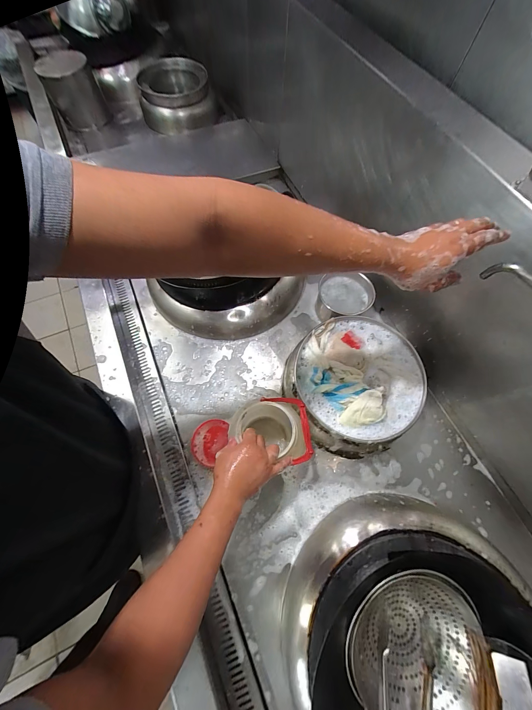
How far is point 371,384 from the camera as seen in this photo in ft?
2.260

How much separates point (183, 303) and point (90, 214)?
1.971ft

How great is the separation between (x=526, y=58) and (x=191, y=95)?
1307mm

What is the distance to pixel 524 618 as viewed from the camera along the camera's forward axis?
46.5cm

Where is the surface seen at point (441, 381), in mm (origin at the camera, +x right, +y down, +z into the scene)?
(509, 76, 767)

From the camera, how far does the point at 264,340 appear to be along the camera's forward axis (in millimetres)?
881

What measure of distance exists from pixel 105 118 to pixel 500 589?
2094mm

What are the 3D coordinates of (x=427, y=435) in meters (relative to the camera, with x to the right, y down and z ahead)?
(0.471, 0.235, 0.769)

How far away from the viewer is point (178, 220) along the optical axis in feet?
0.818

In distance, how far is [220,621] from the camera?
60.7cm

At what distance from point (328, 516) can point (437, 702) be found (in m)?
0.324

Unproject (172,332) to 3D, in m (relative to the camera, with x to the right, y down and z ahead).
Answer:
(-0.310, -0.074, 0.878)

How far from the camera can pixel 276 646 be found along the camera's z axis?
0.597 m

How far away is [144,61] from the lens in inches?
50.10

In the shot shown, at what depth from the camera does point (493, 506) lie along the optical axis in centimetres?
69.9

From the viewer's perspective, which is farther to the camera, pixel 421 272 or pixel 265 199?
pixel 421 272

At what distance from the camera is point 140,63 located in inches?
50.72

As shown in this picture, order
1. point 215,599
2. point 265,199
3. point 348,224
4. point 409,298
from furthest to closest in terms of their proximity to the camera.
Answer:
point 409,298 > point 215,599 > point 348,224 > point 265,199

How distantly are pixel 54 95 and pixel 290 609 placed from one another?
2062 mm

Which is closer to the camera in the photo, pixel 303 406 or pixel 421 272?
pixel 421 272

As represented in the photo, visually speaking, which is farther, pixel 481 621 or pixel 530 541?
pixel 530 541

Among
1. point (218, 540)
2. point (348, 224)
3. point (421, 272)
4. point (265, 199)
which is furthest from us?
point (218, 540)

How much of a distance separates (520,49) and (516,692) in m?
1.146
